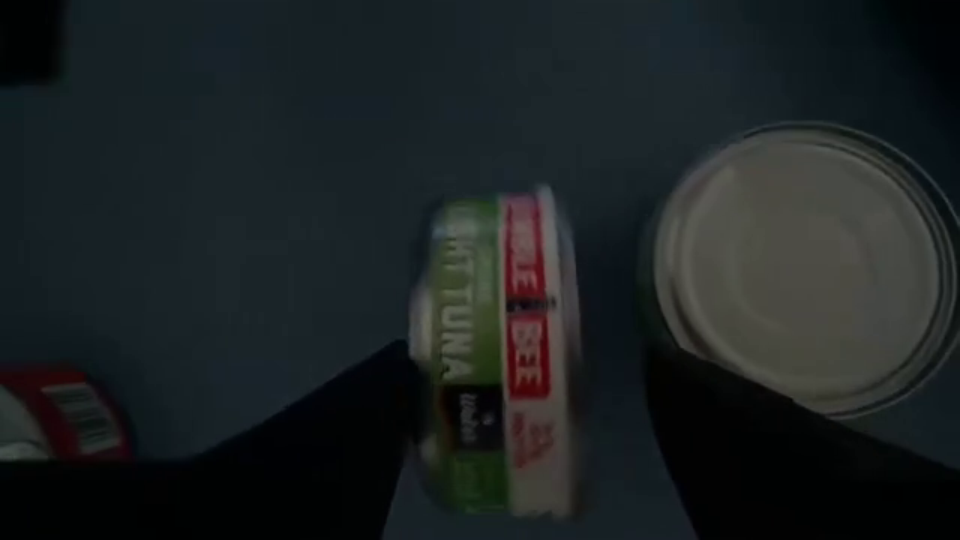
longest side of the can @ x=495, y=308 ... 6 centimetres
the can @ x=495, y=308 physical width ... 3 centimetres
